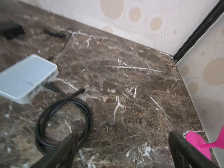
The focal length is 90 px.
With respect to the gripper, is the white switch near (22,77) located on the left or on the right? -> Left.
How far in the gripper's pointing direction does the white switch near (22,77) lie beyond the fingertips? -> Around 0.127 metres.
